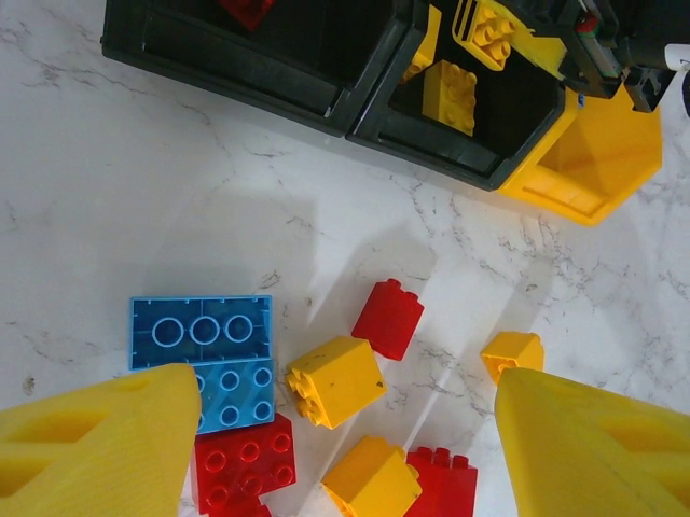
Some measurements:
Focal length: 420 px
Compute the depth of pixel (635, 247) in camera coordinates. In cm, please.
I'd estimate 43.7 cm.
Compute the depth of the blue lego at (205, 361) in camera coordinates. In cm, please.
I'd estimate 19.0 cm.
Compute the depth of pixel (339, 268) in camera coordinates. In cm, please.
I'd estimate 25.7 cm.
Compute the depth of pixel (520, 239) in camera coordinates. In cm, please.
I'd estimate 34.4 cm.
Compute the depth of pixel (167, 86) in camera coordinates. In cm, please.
I'd estimate 21.5 cm.
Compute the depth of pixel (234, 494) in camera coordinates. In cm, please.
I'd estimate 19.5 cm.
